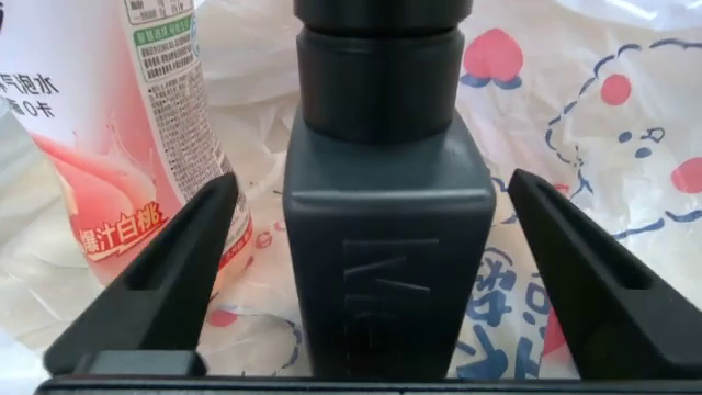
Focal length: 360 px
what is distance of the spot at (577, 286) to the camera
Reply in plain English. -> From the lens, the spot at (577, 286) is about 0.086 metres away.
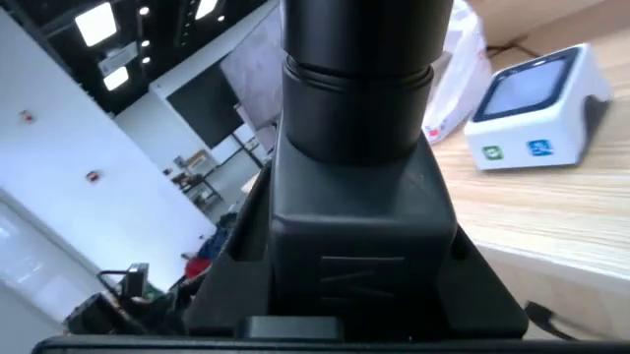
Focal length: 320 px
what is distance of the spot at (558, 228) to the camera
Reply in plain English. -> From the lens, the spot at (558, 228) is about 0.267 metres away.
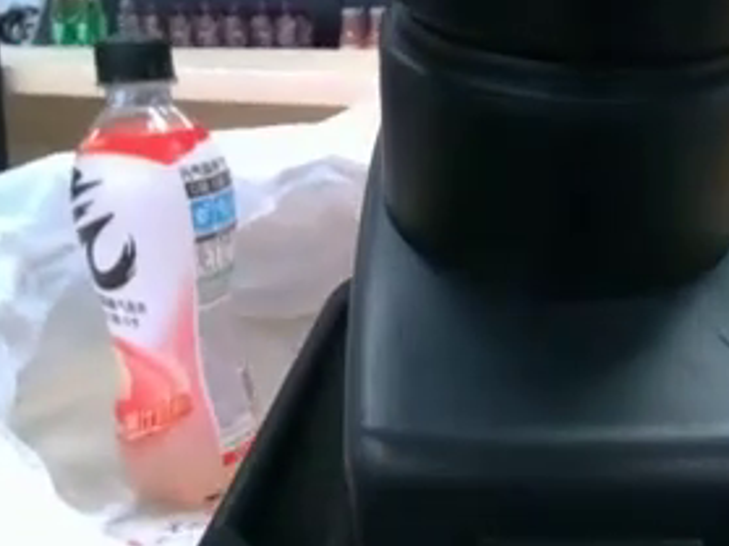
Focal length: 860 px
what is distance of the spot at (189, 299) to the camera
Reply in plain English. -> From the lens, the spot at (189, 299) is about 0.369 metres away.
